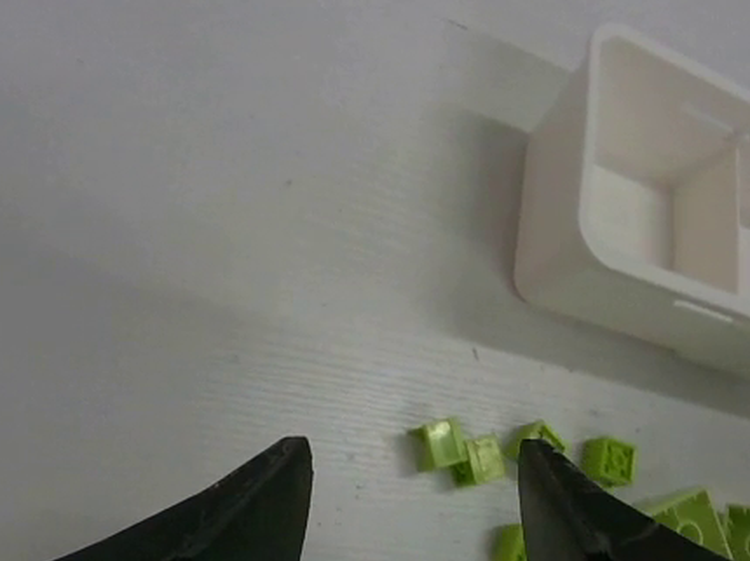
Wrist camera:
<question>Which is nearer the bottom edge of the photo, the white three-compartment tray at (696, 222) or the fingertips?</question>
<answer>the fingertips</answer>
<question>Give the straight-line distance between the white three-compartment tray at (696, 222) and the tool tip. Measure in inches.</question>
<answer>~8.2 in</answer>
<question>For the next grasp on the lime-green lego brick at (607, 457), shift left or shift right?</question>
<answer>right</answer>
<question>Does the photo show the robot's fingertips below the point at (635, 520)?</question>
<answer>no</answer>
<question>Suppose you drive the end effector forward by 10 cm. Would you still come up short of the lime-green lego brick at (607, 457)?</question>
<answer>no</answer>
